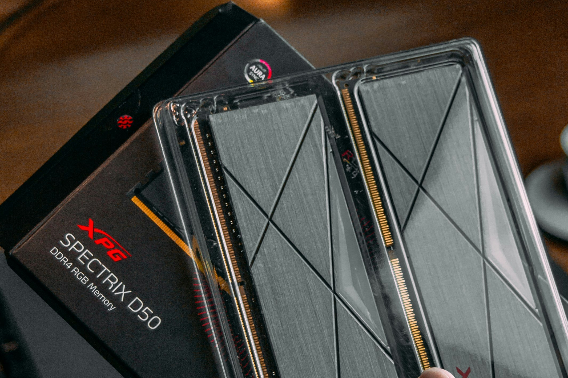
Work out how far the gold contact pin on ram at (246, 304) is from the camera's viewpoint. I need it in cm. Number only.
59.8
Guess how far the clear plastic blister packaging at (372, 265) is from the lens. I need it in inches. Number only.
23.9
